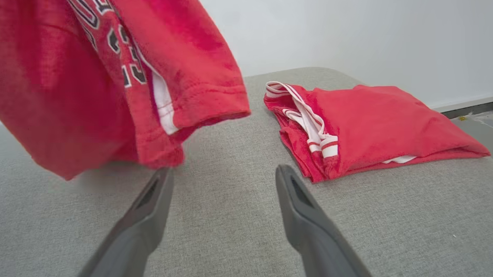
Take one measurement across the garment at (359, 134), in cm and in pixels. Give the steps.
True size ≈ 20.4 cm
Endpoints: (280, 131), (474, 139)
Apparent size = sqrt((474 - 280)^2 + (139 - 131)^2) = 194 px
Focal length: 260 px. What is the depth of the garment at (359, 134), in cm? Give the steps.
Distance from the camera = focal length * true size / apparent size = 260 * 20.4 / 194 = 27.3 cm
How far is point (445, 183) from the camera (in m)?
0.233
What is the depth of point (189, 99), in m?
0.141
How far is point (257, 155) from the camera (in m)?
0.283
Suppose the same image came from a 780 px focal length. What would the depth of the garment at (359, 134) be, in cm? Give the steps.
Distance from the camera = focal length * true size / apparent size = 780 * 20.4 / 194 = 82.0 cm
